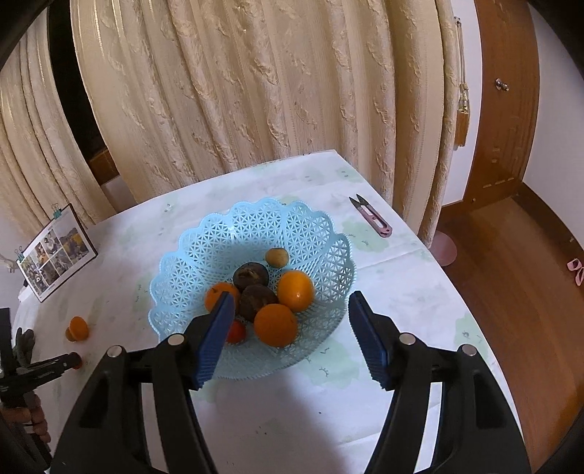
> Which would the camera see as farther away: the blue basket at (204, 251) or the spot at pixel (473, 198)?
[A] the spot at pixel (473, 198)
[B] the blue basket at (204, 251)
[A]
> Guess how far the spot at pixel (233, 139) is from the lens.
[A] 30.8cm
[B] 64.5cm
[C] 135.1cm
[B]
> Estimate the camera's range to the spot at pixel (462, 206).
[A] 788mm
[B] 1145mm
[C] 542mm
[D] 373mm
[B]
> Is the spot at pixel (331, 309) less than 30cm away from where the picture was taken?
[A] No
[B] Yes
[B]
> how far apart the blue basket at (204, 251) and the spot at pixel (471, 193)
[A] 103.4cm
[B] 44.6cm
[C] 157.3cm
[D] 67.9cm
[C]
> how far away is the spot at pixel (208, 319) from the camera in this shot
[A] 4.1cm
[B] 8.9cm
[B]
